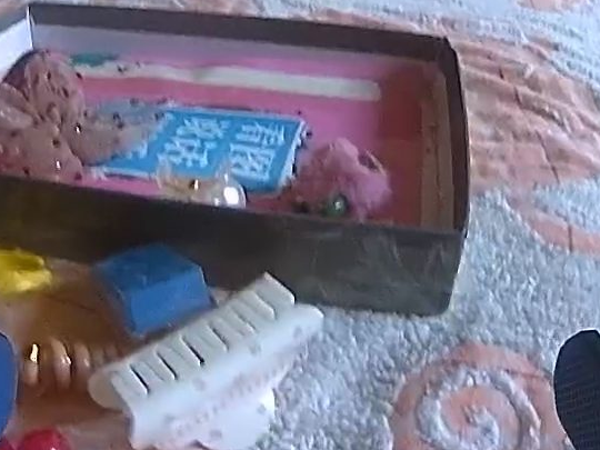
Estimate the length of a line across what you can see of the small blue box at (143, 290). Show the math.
Physical size ≈ 3.2 cm
Edge pixels: (112, 306), (196, 264)
Size in the image = sqrt((196 - 112)^2 + (306 - 264)^2) = 94 px
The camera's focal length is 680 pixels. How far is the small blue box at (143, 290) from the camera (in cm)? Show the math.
Depth = focal length * physical size / size in the image = 680 * 3.2 / 94 = 23.1 cm
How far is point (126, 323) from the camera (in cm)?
21.7
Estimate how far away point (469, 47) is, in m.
0.518
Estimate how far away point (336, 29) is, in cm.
44.5
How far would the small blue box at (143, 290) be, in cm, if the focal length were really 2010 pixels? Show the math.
Depth = focal length * physical size / size in the image = 2010 * 3.2 / 94 = 68.4 cm
